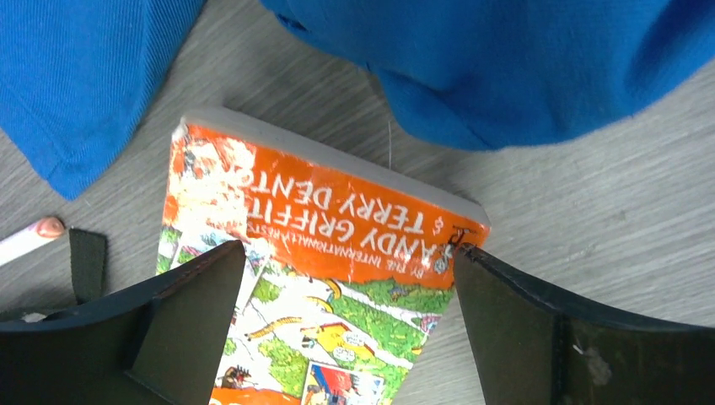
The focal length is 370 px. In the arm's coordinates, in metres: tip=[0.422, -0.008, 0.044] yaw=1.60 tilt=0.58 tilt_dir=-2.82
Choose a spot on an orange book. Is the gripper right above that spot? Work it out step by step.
Orange book: at (351, 231)
Going straight down, the gripper lands at: (346, 249)
Error right in the image ≈ 0.002 m
Error up in the image ≈ 0.008 m
Image right, in the arm's axes = (cos(yaw), sin(yaw)) = (cos(1.60), sin(1.60)) = (-0.029, 1.000)
Image up, in the arm's axes = (-sin(yaw), cos(yaw)) = (-1.000, -0.029)
Move = error right × image right + error up × image up = 0.002 × (-0.029, 1.000) + 0.008 × (-1.000, -0.029) = (-0.008, 0.002) m
Goal = tip + move = (0.422, -0.008) + (-0.008, 0.002) = (0.414, -0.006) m
Length of the move = √((-0.008)² + 0.002²) = 0.008 m
Lined up (within 0.02 m)? 0.008 < 0.02, so yes
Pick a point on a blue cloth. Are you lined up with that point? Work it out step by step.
Blue cloth: at (88, 50)
Going straight down, the gripper lands at: (346, 249)
Error right in the image ≈ -0.120 m
Error up in the image ≈ 0.081 m
Image right, in the arm's axes = (cos(yaw), sin(yaw)) = (cos(1.60), sin(1.60)) = (-0.029, 1.000)
Image up, in the arm's axes = (-sin(yaw), cos(yaw)) = (-1.000, -0.029)
Move = error right × image right + error up × image up = -0.120 × (-0.029, 1.000) + 0.081 × (-1.000, -0.029) = (-0.078, -0.122) m
Goal = tip + move = (0.422, -0.008) + (-0.078, -0.122) = (0.344, -0.130) m
Length of the move = √((-0.078)² + (-0.122)²) = 0.145 m
Lined up (within 0.02 m)? 0.145 ≥ 0.02, so no
